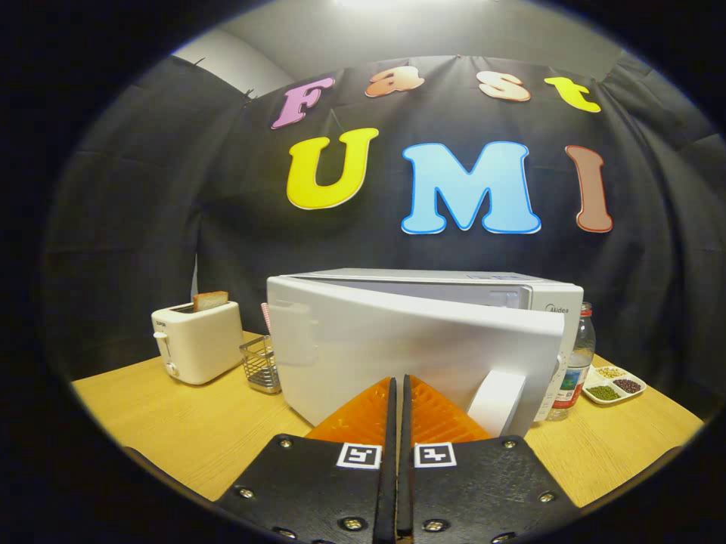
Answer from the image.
Input: please estimate depth for the spot at pixel (224, 350)
Output: ~46.9 cm.
Input: How far back from the lens is the spot at pixel (357, 412)?
Output: ~10.1 cm.
Input: Find how much deeper the spot at pixel (318, 264) is than the spot at pixel (453, 212) in this image.
Output: ~14.4 cm.
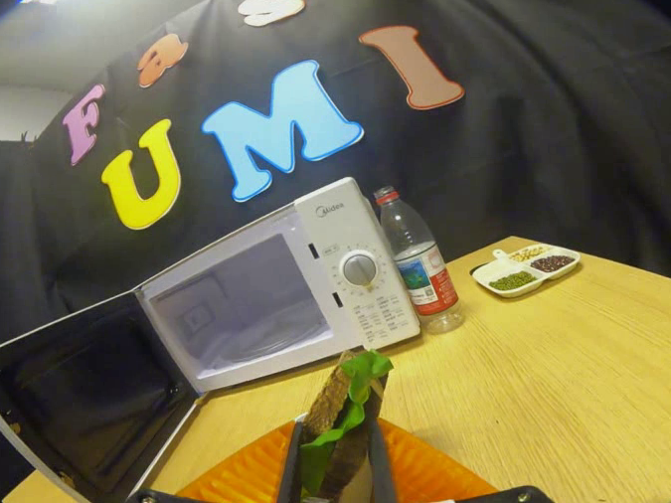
Input: please estimate depth for the spot at pixel (118, 324)
Output: ~38.2 cm.
Input: How far back from the lens is the spot at pixel (402, 258)?
Output: ~39.4 cm.
